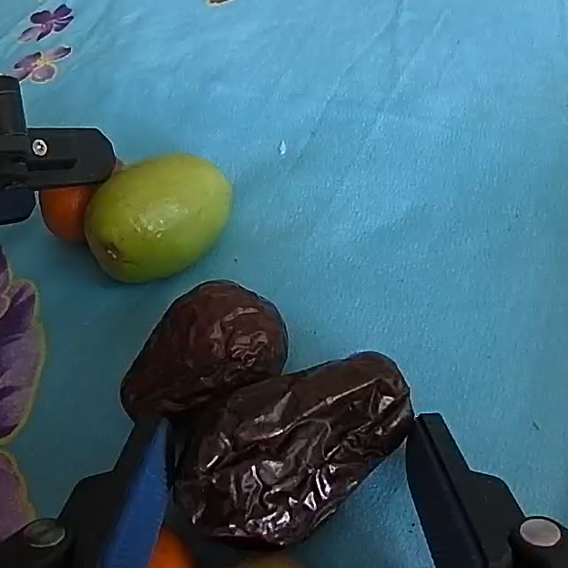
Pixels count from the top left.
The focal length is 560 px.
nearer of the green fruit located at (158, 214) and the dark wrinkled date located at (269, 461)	the dark wrinkled date
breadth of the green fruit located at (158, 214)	49mm
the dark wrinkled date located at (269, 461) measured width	32mm
